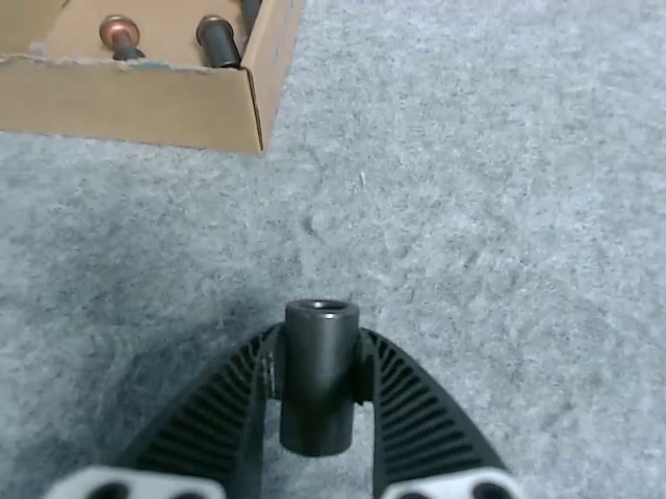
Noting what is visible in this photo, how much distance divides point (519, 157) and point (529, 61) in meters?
0.08

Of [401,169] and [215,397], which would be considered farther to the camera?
[401,169]

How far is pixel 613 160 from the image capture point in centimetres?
23.4

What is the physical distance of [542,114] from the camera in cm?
25.0

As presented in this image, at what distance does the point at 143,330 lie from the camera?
0.18 meters

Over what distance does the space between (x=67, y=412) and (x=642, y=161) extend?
0.27m

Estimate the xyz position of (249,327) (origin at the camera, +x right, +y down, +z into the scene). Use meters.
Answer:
(-0.038, 0.031, 0.185)

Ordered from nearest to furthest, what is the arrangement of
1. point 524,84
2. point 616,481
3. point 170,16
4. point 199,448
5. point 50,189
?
1. point 199,448
2. point 616,481
3. point 50,189
4. point 524,84
5. point 170,16

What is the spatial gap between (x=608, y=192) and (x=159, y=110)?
0.21 metres

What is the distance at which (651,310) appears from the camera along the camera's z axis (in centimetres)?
19.1

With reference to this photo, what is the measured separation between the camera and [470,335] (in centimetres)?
18.4

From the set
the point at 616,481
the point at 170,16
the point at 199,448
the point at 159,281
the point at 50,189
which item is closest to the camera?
the point at 199,448

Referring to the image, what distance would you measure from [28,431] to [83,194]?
105 mm

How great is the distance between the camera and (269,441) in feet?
0.54

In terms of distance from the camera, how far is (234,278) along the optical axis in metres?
0.20

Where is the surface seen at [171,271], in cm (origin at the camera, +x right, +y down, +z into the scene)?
(-7.3, 0.9, 19.7)

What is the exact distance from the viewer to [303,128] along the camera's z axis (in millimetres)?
243

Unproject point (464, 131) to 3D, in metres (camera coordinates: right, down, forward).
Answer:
(0.062, -0.061, 0.243)

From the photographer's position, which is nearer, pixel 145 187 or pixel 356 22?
pixel 145 187

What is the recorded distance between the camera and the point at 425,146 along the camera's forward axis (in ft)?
0.78

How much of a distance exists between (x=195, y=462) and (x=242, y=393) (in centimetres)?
2.1

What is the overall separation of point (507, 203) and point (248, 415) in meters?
0.17

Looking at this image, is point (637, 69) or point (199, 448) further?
point (637, 69)
